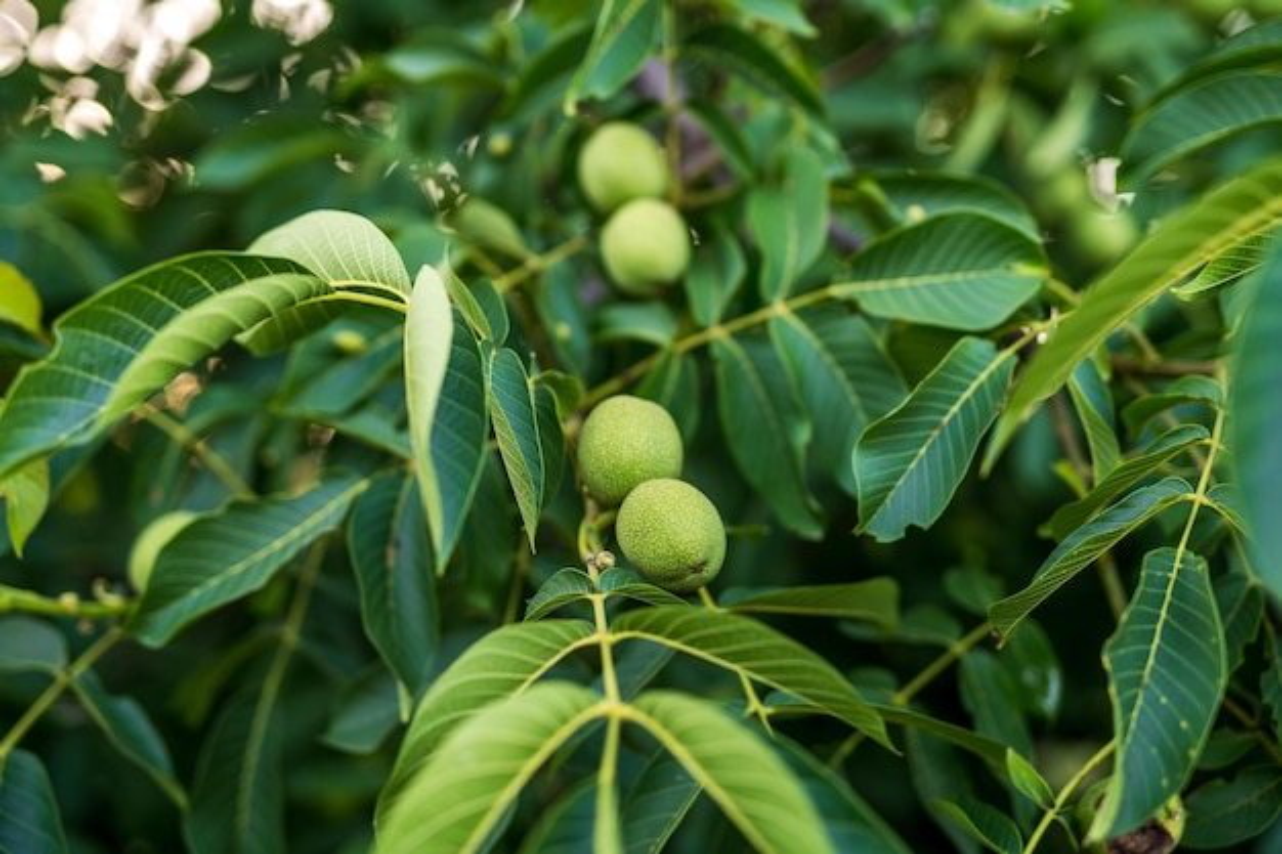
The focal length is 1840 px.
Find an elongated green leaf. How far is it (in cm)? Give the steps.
Position in the image: (1162, 687)
Endpoints: (1135, 826), (1186, 551)
Span in the image = sqrt((1186 - 1135)**2 + (826 - 551)**2) = 280 px
Physical span ~ 10.1 cm
Distance = focal length * physical span / span in the image = 1840 * 10.1 / 280 = 66.4 cm
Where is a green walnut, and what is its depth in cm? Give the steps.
Position in the image: (670, 535)
Endpoints: (633, 490), (709, 580)
Span in the image = sqrt((709 - 633)**2 + (580 - 490)**2) = 118 px
Physical span ~ 4.8 cm
Distance = focal length * physical span / span in the image = 1840 * 4.8 / 118 = 74.8 cm
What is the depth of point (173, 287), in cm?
70.9
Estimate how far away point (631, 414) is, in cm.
79.2
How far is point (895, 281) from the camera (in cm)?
90.8
